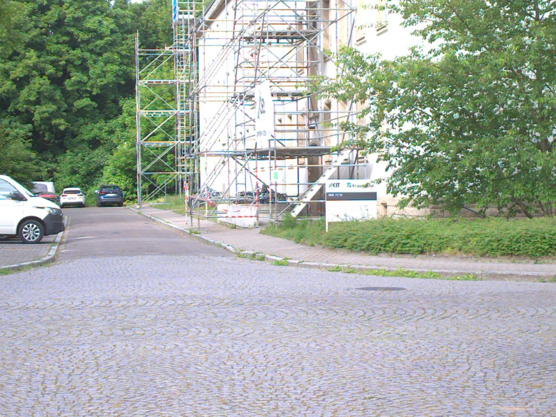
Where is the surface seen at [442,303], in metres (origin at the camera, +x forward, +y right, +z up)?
(18.07, 2.08, -1.19)

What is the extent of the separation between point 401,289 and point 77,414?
11.8 m

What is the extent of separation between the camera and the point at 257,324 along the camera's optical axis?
15.6 m

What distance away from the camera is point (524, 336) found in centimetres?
1430

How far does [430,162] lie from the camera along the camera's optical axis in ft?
100

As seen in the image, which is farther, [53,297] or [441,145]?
[441,145]

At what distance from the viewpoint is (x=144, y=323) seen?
1568cm

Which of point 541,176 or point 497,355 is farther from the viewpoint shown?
point 541,176

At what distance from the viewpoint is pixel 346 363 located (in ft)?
39.7

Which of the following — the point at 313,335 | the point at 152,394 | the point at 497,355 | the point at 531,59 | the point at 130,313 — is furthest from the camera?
the point at 531,59

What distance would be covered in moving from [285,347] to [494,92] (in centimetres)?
1653

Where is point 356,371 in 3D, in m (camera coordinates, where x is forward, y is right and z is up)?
(11.67, 0.63, -1.32)

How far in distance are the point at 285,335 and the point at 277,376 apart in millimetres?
3132

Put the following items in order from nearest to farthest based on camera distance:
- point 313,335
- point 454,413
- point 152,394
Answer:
point 454,413, point 152,394, point 313,335

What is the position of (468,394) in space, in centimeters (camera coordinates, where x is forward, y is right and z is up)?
(1043, 138, -134)

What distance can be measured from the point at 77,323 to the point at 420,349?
14.1 ft

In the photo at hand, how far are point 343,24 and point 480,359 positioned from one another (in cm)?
3293

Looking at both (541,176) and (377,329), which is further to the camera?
(541,176)

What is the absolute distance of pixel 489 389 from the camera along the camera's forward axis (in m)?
10.8

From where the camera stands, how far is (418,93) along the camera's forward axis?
29858mm

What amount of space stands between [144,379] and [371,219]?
2379 cm

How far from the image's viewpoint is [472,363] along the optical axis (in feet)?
39.9

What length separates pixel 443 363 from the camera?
39.8 feet
